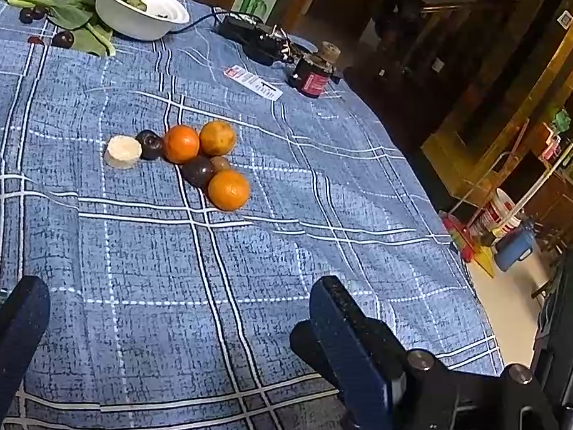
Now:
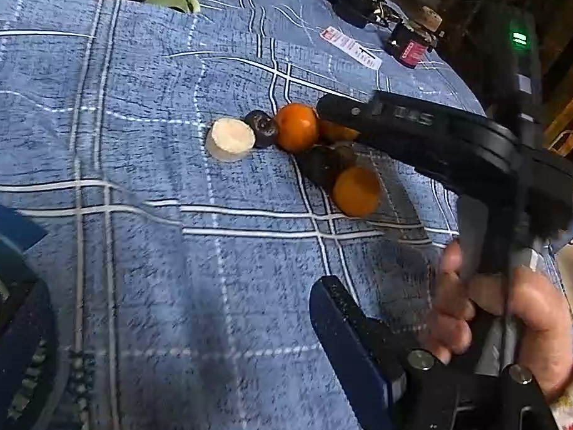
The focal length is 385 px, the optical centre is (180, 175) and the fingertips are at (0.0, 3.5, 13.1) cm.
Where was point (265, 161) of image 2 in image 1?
[152, 168]
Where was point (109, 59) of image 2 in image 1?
[34, 92]
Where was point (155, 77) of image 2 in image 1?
[68, 106]
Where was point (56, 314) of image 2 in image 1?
out of view
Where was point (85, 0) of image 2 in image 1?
[20, 47]
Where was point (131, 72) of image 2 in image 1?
[49, 102]
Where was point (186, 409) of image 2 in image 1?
[69, 333]
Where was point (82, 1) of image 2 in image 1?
[18, 47]
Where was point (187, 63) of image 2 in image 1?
[94, 95]
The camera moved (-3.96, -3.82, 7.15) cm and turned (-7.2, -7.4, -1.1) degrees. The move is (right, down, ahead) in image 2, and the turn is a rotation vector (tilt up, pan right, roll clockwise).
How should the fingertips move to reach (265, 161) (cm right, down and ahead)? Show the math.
In image 1: (152, 168)
Lens distortion: small
Without the rotation = (152, 168) rotated by (7.2, 7.4, 1.1) degrees = (202, 119)
Shift in x = 202 - 265 = -63 px
Pixels from centre = 202 - 180 = 22 px
Depth = (focal length * move right - pixels from centre * move ahead) / shift = (385 * (-3.96) - 22 * 7.15) / (-63) = (-1524.6 - 157.3) / (-63) = -1681.9 / (-63) = 26.7 cm
Right of the camera = (x - centre x) * depth / focal length = (265 - 180) * 26.7 / 385 = 5.9 cm
Down from the camera = (y - centre y) * depth / focal length = (161 - 175) * 26.7 / 385 = -1.0 cm
Offset = (right, down, depth) - fingertips = (5.9, -1.0, 26.7) - (0.0, 3.5, 13.1) = (5.9, -4.5, 13.6) cm
Between the fingers? no
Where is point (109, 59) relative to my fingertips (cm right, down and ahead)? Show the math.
In image 1: (34, 92)
Lens distortion: too large to triangulate
Depth ≈ 26.4 cm
Right of the camera ≈ -5.0 cm
Down from the camera ≈ -8.3 cm
Offset = (right, down, depth) - fingertips = (-5.0, -8.3, 26.4) - (0.0, 3.5, 13.1) = (-5.0, -11.8, 13.3) cm
Between the fingers? no
